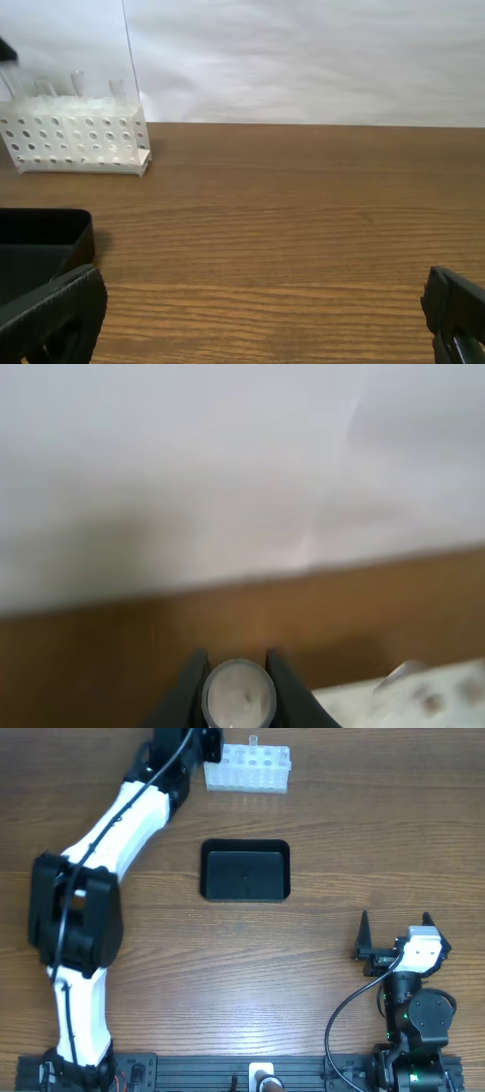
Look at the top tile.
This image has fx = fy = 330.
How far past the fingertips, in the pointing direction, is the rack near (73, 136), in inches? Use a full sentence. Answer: Moving straight along its axis, the tool tip reaches the level of the rack near (73, 136) after 12.4 inches.
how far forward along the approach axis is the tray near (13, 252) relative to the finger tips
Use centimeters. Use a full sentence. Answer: Along the gripper's pointing direction, the tray near (13, 252) lies ahead of the fingertips by 15.2 centimeters.
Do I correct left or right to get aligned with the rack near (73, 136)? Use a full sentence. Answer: With respect to the fingers, the rack near (73, 136) is located on the left.
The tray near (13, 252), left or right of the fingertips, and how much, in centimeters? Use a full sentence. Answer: In the left-right direction, the tray near (13, 252) is displaced from the claw by 26.3 centimeters left.
